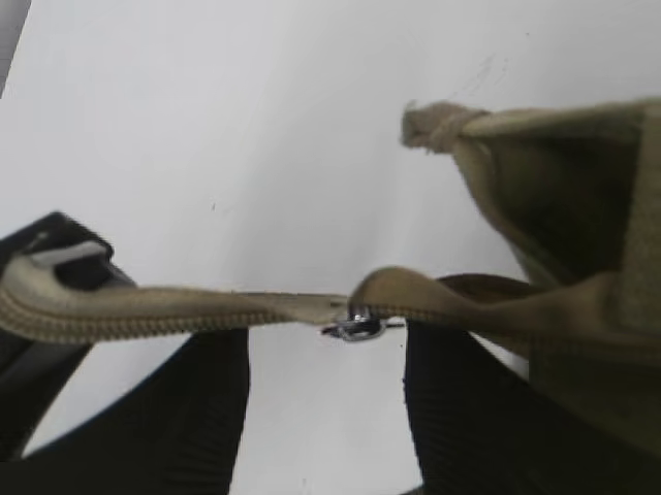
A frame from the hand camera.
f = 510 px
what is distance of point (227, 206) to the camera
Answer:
331 mm.
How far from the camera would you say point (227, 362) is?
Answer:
96 mm.
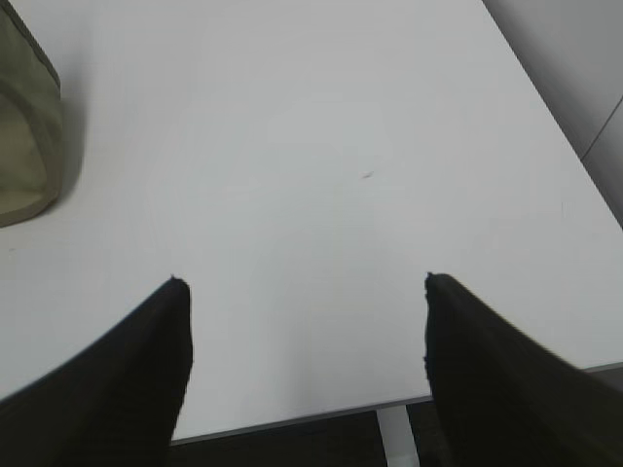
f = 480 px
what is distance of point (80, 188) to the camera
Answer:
408 mm.
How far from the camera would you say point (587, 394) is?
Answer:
71 mm.
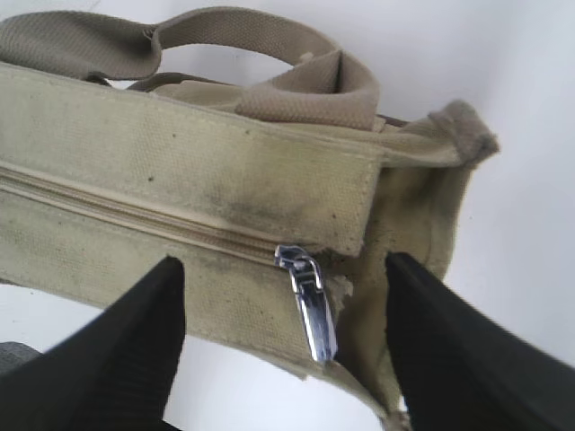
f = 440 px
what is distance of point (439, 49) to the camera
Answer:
307 mm.
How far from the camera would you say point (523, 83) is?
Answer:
297 mm.
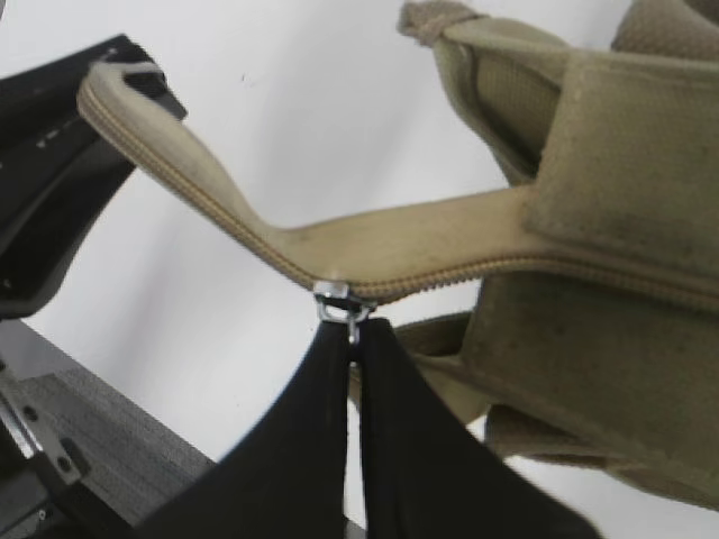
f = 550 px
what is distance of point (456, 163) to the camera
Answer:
311 mm.
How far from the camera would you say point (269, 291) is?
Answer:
366 mm.
